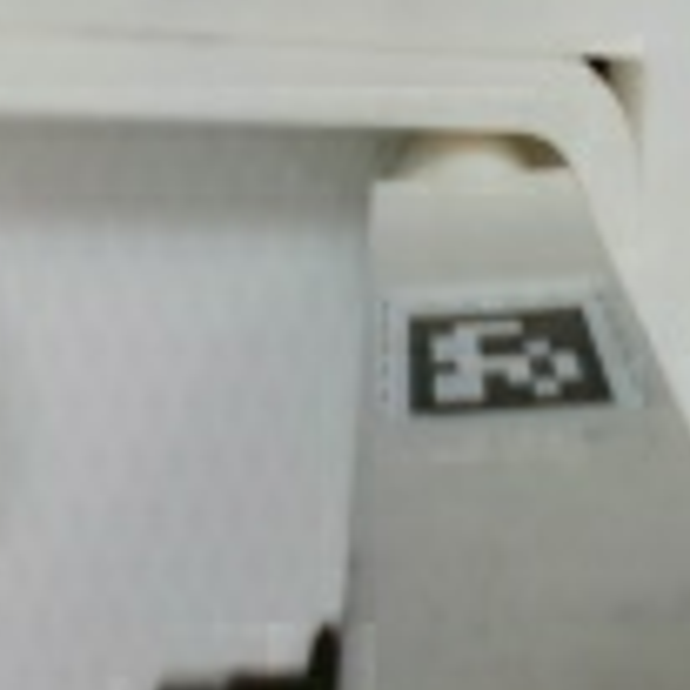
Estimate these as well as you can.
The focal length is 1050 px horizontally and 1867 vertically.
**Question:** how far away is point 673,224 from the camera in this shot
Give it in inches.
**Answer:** 6 inches.

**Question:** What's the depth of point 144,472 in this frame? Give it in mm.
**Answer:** 196 millimeters.

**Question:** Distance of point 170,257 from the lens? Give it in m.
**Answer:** 0.19 meters.

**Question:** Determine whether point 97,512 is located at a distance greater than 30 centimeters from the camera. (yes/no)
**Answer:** No.

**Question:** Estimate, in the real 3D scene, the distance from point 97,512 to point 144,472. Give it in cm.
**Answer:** 1 centimeter.

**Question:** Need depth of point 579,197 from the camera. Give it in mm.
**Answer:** 161 millimeters.

